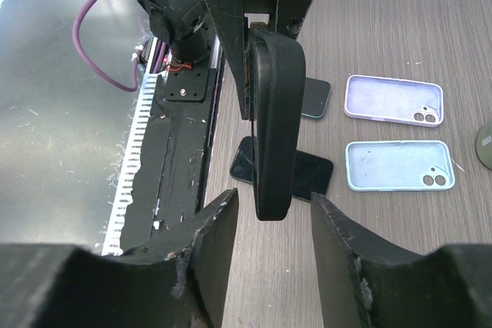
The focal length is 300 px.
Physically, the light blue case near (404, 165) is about 0.16 meters in length.
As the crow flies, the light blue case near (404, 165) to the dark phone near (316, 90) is 0.18 meters.
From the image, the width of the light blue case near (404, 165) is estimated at 0.08 meters.
